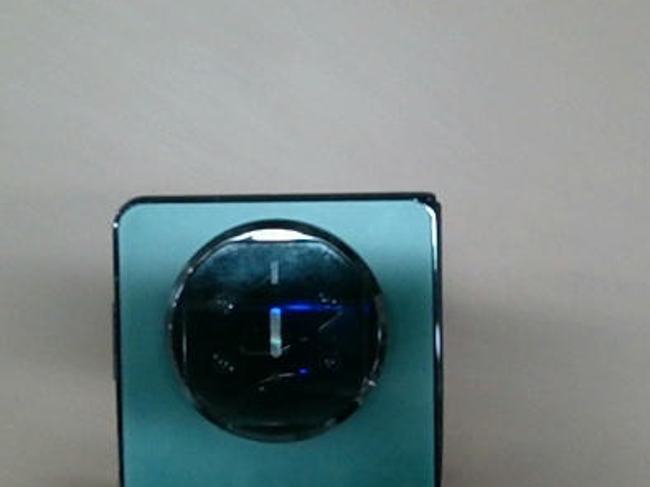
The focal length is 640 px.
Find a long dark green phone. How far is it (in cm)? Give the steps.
Position in the image: (277, 319)
Opposite edges: (121, 436), (438, 436)
Span in pixels = 438 - 121 = 317 px
True span ≈ 6.6 cm
Distance from the camera = focal length · true span / span in pixels = 640 · 6.6 / 317 = 13.3 cm
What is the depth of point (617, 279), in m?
0.201
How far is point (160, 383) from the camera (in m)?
0.133
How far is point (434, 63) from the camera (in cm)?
19.1
